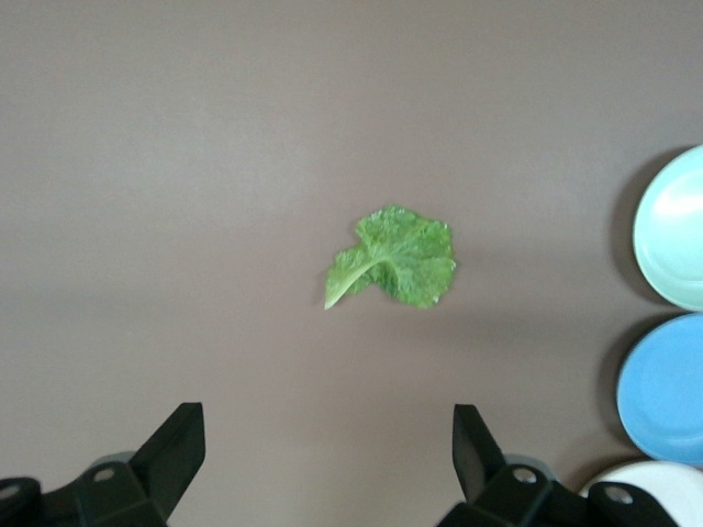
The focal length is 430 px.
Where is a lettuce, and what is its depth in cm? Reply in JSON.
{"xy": [401, 258], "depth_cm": 51.6}
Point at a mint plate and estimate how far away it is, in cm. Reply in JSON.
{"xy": [676, 231], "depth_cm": 50.9}
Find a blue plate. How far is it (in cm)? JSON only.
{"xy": [665, 389], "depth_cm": 53.7}
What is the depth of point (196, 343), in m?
0.55
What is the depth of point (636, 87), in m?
0.50
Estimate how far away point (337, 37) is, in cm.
49.3
